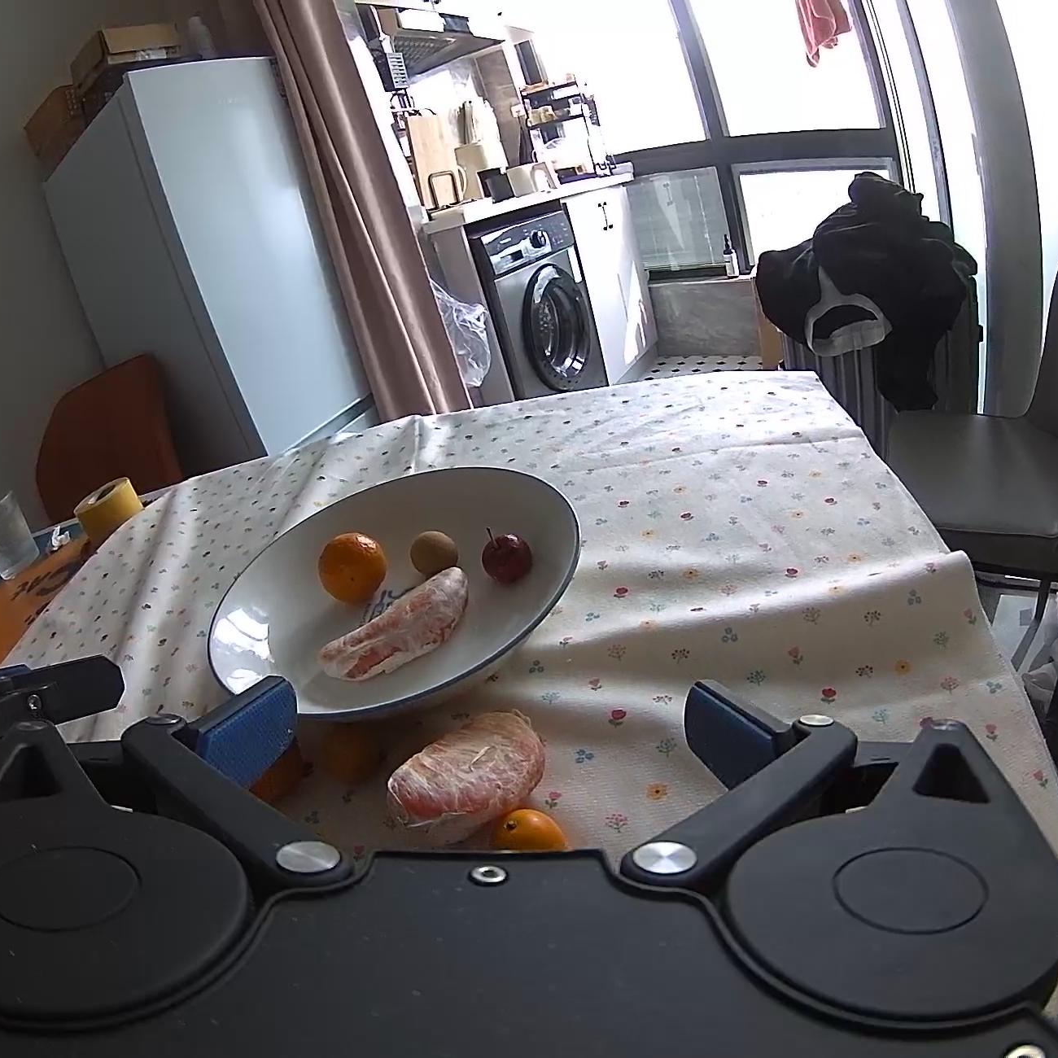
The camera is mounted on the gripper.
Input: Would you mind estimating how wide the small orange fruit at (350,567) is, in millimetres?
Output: 38 mm.
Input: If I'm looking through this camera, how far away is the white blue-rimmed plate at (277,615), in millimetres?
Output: 337 mm.
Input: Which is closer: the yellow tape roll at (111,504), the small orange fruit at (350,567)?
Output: The small orange fruit.
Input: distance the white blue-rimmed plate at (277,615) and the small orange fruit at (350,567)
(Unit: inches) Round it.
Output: 2 in.
